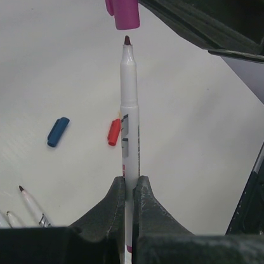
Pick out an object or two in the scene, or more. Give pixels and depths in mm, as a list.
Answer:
- white pen (129, 113): 128 mm
- blue cap (57, 131): 312 mm

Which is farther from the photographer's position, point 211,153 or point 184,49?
point 184,49

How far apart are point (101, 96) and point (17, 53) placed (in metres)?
0.126

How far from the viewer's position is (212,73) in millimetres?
549

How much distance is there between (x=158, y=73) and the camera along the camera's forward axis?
1.517ft

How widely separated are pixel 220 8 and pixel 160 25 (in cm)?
45.1

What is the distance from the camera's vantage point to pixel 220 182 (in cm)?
41.2

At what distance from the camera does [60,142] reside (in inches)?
12.38

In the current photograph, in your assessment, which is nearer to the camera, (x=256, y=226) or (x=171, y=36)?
(x=256, y=226)

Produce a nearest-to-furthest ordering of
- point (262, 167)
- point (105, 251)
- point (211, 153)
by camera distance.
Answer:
point (105, 251) < point (211, 153) < point (262, 167)

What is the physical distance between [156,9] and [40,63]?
0.277m

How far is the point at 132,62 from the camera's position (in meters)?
0.122

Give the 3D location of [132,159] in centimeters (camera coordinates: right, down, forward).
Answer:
(0.0, 1.5, 13.3)

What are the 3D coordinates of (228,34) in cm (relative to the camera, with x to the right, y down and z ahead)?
(4.7, -4.8, 12.0)

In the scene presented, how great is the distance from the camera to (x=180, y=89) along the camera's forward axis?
0.471 meters

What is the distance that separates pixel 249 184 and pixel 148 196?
0.396 metres

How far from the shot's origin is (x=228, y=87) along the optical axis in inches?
21.90

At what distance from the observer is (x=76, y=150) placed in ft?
1.048
